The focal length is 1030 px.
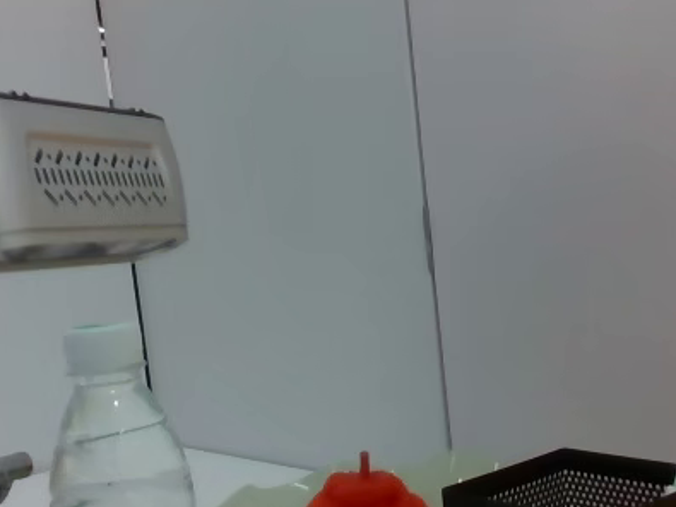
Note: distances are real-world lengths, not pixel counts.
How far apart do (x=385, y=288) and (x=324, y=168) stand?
10.7 centimetres

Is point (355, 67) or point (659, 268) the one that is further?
point (355, 67)

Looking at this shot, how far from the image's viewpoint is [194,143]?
0.92 m

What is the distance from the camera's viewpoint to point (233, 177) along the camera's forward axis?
2.904 feet

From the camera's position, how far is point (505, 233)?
2.216ft

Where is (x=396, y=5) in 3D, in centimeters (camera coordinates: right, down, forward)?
(4.0, -16.8, 72.0)

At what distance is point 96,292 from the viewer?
1002mm

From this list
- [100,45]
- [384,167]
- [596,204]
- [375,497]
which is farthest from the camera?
[100,45]

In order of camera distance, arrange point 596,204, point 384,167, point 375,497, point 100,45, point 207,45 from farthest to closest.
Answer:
point 100,45, point 207,45, point 384,167, point 596,204, point 375,497

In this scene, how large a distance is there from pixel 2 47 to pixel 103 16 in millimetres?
103

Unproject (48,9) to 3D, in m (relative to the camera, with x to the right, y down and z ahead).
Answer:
(-0.266, -0.224, 0.971)

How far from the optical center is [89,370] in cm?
41.6

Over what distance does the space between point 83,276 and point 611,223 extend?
554mm

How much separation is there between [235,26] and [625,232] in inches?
15.30

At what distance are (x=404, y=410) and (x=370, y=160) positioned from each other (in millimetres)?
187

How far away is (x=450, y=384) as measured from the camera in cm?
73.2

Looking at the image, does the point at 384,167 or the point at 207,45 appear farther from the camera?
the point at 207,45

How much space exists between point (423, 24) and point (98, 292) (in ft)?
1.50

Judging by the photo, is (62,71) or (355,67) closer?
(355,67)

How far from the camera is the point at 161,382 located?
1.02m

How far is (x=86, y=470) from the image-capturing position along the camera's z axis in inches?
16.20

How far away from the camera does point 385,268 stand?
762mm

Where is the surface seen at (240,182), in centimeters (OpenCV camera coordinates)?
(-8.2, -6.0, 87.8)
